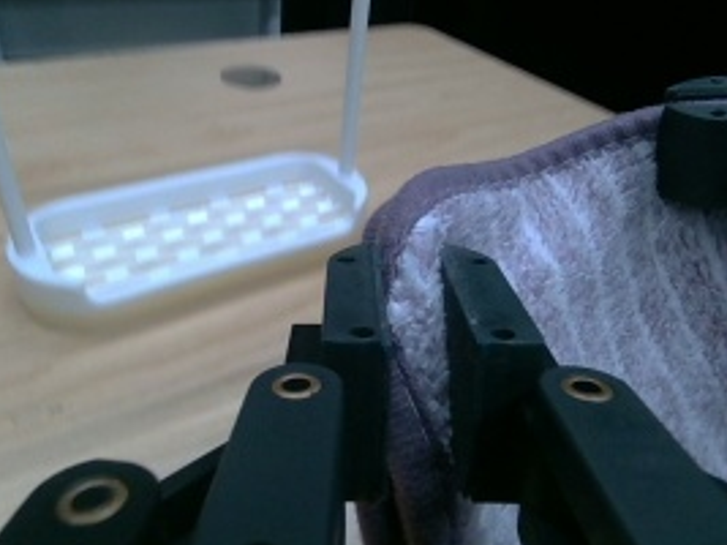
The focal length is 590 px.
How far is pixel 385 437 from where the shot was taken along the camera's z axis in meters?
0.079

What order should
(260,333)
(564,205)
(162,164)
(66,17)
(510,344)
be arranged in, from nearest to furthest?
(510,344), (564,205), (260,333), (162,164), (66,17)

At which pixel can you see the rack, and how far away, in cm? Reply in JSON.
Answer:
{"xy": [181, 235], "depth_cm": 27.7}

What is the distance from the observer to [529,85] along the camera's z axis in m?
0.541

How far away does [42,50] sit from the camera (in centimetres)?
149.9

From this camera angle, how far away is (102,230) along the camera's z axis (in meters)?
0.273

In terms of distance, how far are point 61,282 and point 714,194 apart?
0.217 metres

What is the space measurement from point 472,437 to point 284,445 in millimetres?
28

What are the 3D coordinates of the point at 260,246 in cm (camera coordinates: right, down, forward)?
(-4.8, -1.2, 27.1)

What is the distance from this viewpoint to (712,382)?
0.125m

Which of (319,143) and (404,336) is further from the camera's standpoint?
(319,143)

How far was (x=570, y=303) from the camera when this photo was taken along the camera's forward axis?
111 mm

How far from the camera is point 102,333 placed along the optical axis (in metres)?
0.237

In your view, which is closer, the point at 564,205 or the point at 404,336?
the point at 404,336

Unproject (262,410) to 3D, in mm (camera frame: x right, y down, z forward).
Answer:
(-11, 15, 64)

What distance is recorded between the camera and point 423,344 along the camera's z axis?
0.089m

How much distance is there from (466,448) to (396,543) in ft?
0.056

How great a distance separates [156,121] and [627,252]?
0.351m
